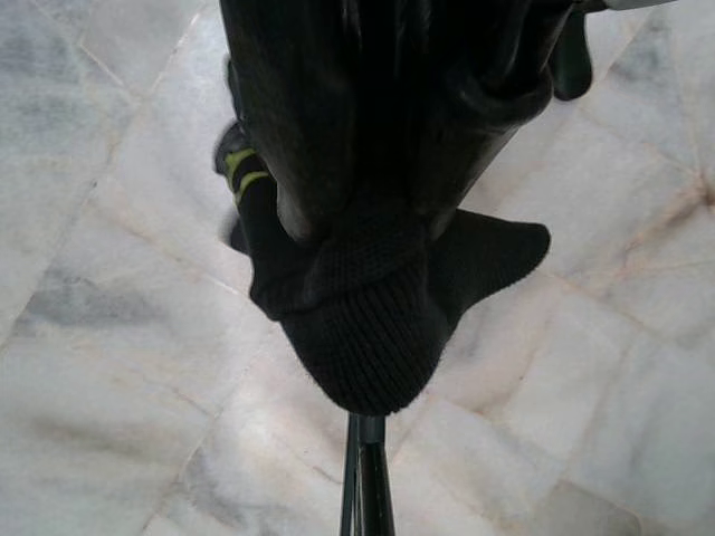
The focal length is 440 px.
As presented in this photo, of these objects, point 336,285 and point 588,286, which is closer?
point 336,285

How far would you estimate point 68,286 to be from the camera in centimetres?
61.9

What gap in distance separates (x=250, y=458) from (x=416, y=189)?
27.33 inches

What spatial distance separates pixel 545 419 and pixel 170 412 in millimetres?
581

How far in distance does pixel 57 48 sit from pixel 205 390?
0.494m

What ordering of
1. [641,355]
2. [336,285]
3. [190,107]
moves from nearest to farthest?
1. [336,285]
2. [190,107]
3. [641,355]

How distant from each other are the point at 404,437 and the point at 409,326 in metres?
0.677

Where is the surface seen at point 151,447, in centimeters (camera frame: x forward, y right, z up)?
(66.4, -31.1, -25.7)

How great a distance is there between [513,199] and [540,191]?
0.042 metres

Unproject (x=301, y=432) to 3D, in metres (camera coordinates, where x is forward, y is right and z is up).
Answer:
(0.675, -0.087, -0.237)

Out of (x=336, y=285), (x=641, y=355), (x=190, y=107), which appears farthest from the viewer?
(x=641, y=355)

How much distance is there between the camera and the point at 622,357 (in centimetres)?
70.6

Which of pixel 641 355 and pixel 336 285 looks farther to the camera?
pixel 641 355

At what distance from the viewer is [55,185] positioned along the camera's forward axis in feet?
1.954

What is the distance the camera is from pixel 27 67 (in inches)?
22.27

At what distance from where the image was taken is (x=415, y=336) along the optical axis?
0.066m

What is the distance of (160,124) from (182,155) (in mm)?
49

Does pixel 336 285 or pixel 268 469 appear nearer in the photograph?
pixel 336 285

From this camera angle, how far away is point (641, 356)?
70.8 centimetres

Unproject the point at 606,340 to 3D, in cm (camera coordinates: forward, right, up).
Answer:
(69.9, 38.9, -10.1)

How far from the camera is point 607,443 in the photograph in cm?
72.6

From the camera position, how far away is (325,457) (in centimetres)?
68.4

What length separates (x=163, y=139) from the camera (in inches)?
23.47
